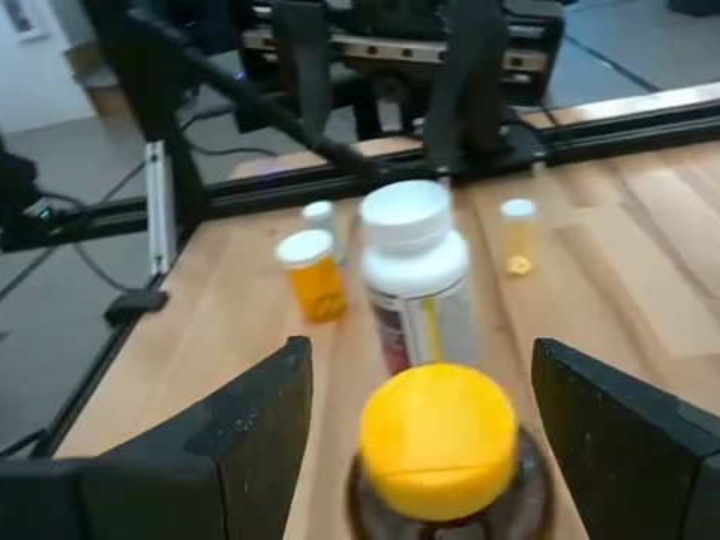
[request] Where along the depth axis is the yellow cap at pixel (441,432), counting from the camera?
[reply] 0.140 m
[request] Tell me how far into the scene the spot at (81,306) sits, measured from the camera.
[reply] 2.114 m
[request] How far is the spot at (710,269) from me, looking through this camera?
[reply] 0.364 m
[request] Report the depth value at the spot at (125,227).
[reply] 0.634 m
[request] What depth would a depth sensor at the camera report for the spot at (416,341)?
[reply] 0.286 m
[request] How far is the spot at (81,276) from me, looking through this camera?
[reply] 2.344 m
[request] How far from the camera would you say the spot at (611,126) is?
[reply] 0.573 m
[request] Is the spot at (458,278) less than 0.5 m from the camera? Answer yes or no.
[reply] Yes
